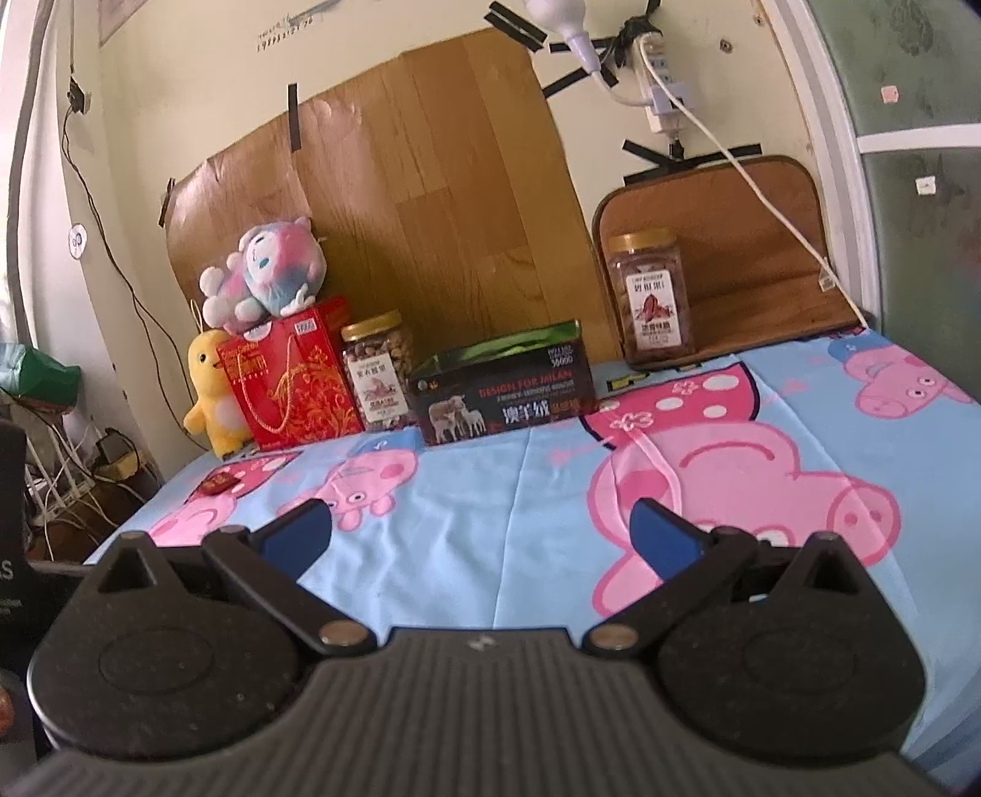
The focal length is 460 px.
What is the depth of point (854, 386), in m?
0.33
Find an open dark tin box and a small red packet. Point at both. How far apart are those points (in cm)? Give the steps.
Open dark tin box: at (502, 392), depth ≈ 47.9 cm
Small red packet: at (217, 484), depth ≈ 57.5 cm
Offset in the image plane ≈ 42.3 cm
Depth offset = 57.5 − 47.9 = 9.6 cm
Straight-line distance = √(offset in the image plane² + depth offset²) = √(42.3² + 9.6²) = 43.4 cm
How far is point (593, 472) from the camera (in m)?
0.36
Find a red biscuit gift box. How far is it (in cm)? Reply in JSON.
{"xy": [295, 373], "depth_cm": 62.0}
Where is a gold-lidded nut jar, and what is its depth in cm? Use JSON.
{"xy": [377, 371], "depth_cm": 59.4}
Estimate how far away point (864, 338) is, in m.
0.40
